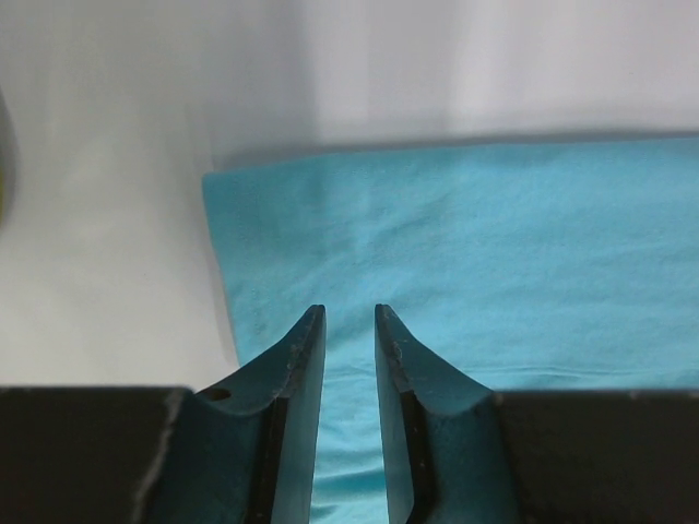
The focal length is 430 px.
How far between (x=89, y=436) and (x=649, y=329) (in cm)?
20.7

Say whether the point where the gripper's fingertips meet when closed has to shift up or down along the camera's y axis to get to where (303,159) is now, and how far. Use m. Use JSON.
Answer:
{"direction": "up", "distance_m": 0.055}

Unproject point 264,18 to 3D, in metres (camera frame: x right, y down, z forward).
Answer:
(-0.028, -0.079, 0.138)

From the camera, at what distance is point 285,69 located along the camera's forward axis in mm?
146

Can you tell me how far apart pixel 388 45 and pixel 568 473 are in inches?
5.48

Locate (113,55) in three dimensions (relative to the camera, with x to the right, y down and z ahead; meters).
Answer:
(-0.082, -0.071, 0.147)

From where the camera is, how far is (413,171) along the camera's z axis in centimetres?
15.6

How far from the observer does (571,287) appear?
17.2 cm

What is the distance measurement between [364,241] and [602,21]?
0.347 ft

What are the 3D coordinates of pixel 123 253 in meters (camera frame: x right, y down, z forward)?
(-0.098, -0.003, 0.184)

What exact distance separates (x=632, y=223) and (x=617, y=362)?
0.067 meters

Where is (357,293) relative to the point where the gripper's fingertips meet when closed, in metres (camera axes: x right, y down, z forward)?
(0.005, -0.004, 0.029)

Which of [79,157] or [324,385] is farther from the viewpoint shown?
[324,385]

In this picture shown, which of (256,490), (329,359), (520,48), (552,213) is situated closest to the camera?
(256,490)

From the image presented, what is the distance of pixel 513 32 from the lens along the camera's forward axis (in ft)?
0.443

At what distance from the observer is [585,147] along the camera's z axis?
0.147 metres

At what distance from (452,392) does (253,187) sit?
0.115 metres

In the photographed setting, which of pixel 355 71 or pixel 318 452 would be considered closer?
pixel 355 71

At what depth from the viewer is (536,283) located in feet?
0.565

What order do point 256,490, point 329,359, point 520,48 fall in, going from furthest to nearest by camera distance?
point 329,359, point 520,48, point 256,490

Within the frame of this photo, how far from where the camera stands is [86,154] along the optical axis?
0.165m

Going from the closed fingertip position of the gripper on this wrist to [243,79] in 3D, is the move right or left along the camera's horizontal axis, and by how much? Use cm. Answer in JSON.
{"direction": "left", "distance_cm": 3.6}

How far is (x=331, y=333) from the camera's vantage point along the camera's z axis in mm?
189

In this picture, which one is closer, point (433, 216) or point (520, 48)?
point (520, 48)

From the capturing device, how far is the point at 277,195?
0.534 feet

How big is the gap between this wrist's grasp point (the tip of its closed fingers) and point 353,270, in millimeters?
28

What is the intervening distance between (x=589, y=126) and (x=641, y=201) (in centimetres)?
3.5
